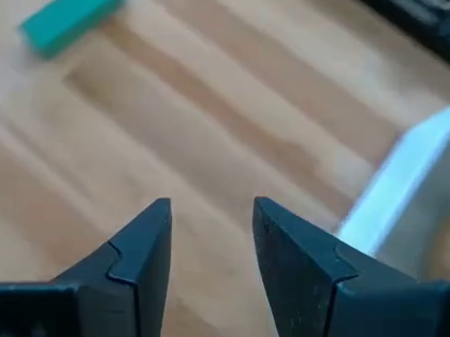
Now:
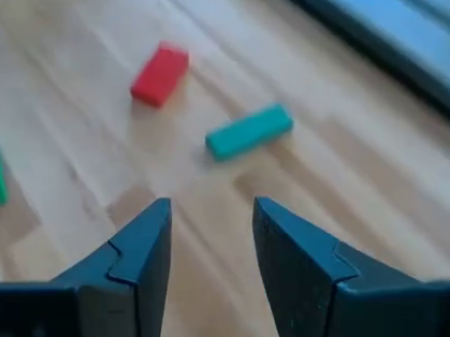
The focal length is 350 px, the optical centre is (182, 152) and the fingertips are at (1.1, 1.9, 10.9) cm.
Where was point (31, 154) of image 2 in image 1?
out of view
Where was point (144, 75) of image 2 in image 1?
out of view
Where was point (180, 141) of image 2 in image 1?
out of view
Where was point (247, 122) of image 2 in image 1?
out of view
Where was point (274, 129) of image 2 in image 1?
[103, 2]
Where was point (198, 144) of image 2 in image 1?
[14, 38]
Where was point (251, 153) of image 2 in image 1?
[81, 37]
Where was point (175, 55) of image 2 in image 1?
out of view
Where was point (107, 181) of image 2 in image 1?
out of view
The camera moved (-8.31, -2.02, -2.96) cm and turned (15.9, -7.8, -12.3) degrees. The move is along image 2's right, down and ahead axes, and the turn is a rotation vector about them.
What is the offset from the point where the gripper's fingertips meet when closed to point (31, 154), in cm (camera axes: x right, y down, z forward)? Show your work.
In image 1: out of view, so can't triangulate
Estimated depth ≈ 29.8 cm
Right of the camera ≈ -13.0 cm
Down from the camera ≈ 0.1 cm
Offset = (right, down, depth) - fingertips = (-13.0, 0.1, 29.8) - (1.1, 1.9, 10.9) = (-14.1, -1.8, 18.9) cm
If I closed now, would that point be between the fingertips? no
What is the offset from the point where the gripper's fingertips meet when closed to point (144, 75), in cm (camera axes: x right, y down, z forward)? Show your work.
In image 1: out of view, so can't triangulate
Estimated depth ≈ 31.7 cm
Right of the camera = (x - centre x) × depth / focal length = (144 - 182) × 31.7 / 350 = -3.4 cm
Down from the camera = (y - centre y) × depth / focal length = (75 - 152) × 31.7 / 350 = -7.0 cm
Offset = (right, down, depth) - fingertips = (-3.4, -7.0, 31.7) - (1.1, 1.9, 10.9) = (-4.5, -8.9, 20.8) cm
If I closed now, would that point be between the fingertips? no
